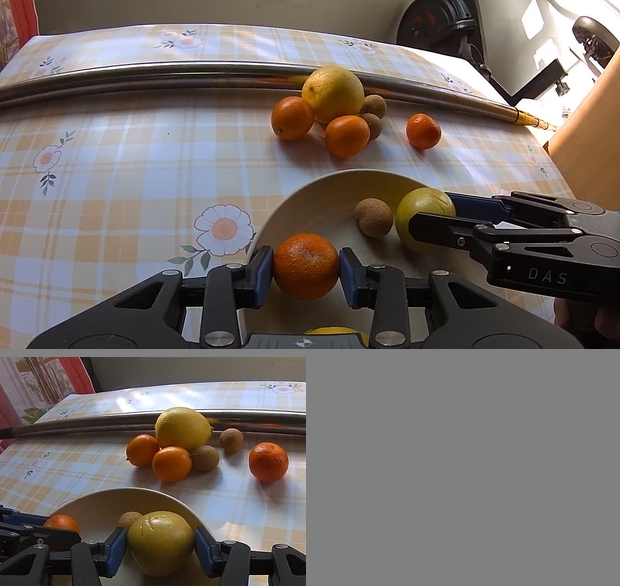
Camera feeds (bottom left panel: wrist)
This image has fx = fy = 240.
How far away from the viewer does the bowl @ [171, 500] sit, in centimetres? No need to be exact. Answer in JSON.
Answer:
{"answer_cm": 19}
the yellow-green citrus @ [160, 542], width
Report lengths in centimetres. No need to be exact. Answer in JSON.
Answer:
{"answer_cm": 4}
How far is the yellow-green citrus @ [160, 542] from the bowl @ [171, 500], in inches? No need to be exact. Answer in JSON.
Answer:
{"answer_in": 3}
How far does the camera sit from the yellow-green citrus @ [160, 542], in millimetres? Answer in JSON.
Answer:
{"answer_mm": 122}
